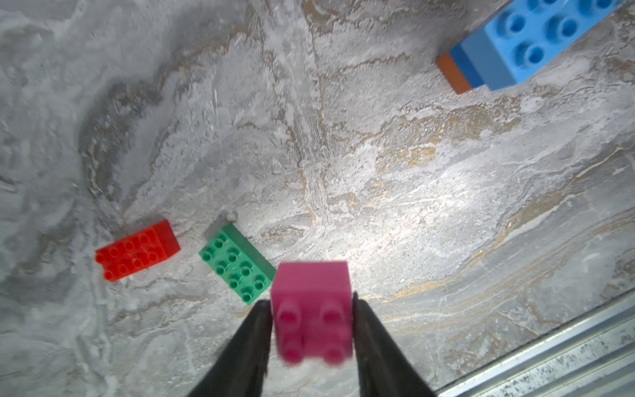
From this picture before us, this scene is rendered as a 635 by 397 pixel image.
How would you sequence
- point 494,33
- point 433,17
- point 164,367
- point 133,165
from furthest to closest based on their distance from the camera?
point 164,367 → point 133,165 → point 433,17 → point 494,33

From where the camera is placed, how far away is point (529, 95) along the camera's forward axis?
0.175m

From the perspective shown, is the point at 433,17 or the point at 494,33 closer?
the point at 494,33

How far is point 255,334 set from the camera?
74mm

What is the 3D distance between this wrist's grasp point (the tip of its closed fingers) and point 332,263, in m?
0.021

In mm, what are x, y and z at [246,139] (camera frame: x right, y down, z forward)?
(-58, -40, 197)

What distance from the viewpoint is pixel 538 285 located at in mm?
196

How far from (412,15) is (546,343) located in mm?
294

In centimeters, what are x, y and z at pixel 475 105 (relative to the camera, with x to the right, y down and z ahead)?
(13.1, -6.2, 17.9)

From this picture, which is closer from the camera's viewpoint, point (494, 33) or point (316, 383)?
point (494, 33)

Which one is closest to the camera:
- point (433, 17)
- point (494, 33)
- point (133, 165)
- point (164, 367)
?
point (494, 33)

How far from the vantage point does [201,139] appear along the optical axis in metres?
0.200

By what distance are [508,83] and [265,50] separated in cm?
16.7

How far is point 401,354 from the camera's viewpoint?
0.215 feet

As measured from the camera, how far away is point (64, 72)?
200mm

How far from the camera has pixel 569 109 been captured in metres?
0.174

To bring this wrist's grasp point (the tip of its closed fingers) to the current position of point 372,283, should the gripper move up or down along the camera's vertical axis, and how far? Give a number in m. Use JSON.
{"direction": "down", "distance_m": 0.033}

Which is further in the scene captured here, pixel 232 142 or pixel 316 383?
pixel 316 383

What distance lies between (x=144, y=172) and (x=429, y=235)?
26.8 centimetres

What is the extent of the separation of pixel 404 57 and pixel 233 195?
182mm

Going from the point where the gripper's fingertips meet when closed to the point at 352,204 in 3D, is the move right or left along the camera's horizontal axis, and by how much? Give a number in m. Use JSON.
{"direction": "right", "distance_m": 0.035}

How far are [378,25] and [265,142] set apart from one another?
5.00 inches

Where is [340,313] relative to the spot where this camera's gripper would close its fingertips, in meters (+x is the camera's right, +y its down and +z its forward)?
(0.010, -0.006, -0.012)

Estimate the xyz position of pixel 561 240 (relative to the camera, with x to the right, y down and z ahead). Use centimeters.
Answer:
(21.2, 4.2, 18.9)

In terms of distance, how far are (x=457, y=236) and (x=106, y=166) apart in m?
0.329

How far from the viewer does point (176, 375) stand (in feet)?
0.790

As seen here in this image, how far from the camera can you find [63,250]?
0.228 metres
